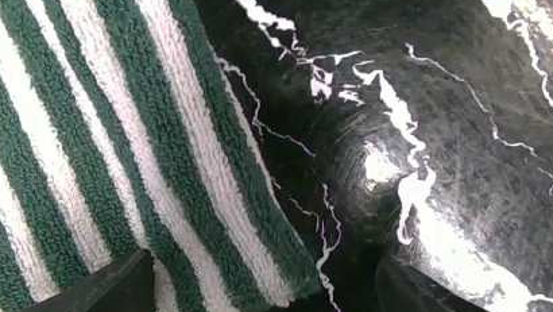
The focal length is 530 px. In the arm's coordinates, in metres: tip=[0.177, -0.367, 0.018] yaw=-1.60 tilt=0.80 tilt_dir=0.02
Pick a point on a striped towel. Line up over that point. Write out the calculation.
Striped towel: pixel (43, 124)
Spot straight below the gripper: (265, 273)
Gap right in the picture ~ -0.060 m
Gap up in the picture ~ 0.041 m
Picture right, in the arm's axes = (cos(yaw), sin(yaw)) = (cos(-1.60), sin(-1.60)) = (-0.029, -1.000)
Picture up, in the arm's axes = (-sin(yaw), cos(yaw)) = (1.000, -0.029)
Move = gap right * picture right + gap up * picture up = -0.060 * (-0.029, -1.000) + 0.041 * (1.000, -0.029) = (0.043, 0.059) m
Goal = tip + move = (0.177, -0.367) + (0.043, 0.059) = (0.220, -0.308) m
Length of the move = sqrt(0.043**2 + 0.059**2) = 0.073 m
Lined up before the move (within 0.02 m)? 0.073 >= 0.02, so no
